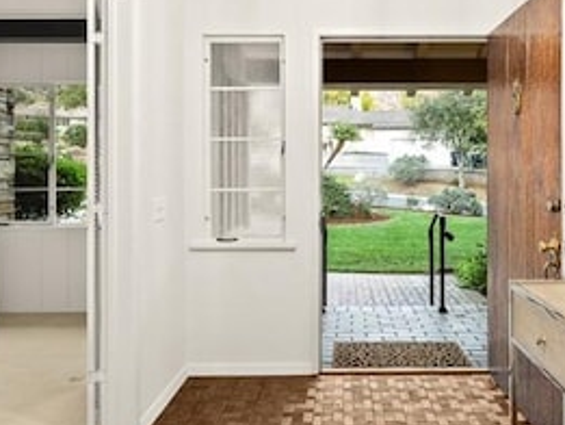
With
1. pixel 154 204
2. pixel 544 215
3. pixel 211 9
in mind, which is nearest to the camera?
pixel 544 215

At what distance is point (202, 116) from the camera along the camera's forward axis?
14.8 feet

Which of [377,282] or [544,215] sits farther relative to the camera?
[377,282]

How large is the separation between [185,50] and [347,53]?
83.5 inches

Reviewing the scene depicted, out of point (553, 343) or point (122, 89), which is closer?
point (553, 343)

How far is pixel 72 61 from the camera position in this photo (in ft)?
21.3

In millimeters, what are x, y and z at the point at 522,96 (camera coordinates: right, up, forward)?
(1159, 558, 3495)

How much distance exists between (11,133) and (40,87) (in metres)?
0.46

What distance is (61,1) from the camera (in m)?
5.47

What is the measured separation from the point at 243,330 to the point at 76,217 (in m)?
2.74

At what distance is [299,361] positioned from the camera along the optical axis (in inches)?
175

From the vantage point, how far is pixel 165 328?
13.1 ft

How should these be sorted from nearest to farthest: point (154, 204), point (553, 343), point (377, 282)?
point (553, 343) < point (154, 204) < point (377, 282)

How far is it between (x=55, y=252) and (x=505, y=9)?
4252 mm

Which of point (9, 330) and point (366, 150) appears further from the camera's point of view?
point (366, 150)

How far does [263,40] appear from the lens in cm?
446

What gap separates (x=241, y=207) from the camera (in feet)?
14.9

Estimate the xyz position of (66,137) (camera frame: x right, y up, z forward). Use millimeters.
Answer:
(-1853, 648, 6671)

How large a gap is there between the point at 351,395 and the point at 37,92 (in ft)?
13.6

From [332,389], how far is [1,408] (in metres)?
1.70

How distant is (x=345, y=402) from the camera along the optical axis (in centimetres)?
389

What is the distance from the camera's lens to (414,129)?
10.6 metres

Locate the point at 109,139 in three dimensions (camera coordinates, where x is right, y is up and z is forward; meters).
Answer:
(-0.75, 0.32, 3.36)
